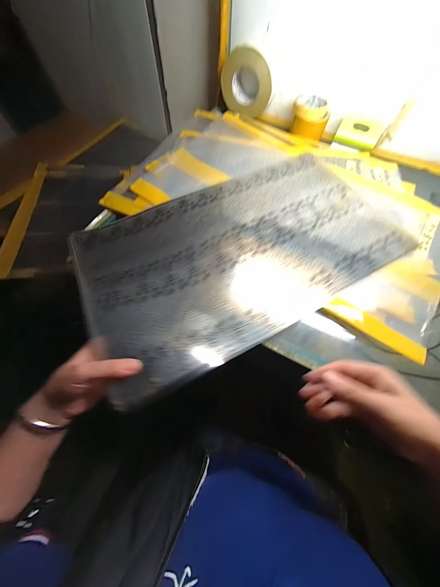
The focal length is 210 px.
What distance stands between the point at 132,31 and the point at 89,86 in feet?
0.983

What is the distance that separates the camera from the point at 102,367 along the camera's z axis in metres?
0.239

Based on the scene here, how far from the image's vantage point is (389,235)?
1.389 feet

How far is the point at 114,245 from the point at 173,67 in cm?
75.0

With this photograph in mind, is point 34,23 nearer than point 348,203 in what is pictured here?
No

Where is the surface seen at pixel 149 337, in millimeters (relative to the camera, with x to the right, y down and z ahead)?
(-94, 59, 279)

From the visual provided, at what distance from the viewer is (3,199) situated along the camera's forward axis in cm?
75.0

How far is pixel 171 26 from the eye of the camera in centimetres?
63.6

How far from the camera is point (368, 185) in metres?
0.496

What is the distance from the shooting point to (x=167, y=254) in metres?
0.388

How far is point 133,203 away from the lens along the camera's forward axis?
44.5 cm

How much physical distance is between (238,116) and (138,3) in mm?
584

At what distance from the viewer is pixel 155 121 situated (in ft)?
3.296

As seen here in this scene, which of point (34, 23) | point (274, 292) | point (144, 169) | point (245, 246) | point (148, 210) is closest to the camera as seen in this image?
point (274, 292)

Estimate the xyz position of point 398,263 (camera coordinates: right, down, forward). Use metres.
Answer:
(0.331, -0.055, 0.389)

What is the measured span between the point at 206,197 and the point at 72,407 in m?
0.421

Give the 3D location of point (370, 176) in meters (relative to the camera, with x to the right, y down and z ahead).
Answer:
(0.363, -0.282, 0.507)

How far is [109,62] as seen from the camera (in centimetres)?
84.4

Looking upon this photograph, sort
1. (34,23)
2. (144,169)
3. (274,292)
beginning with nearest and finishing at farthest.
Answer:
1. (274,292)
2. (144,169)
3. (34,23)

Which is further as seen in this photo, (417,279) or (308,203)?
(308,203)

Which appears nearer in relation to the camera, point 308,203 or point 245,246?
point 245,246

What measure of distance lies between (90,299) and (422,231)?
2.078ft

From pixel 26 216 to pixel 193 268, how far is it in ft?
2.405
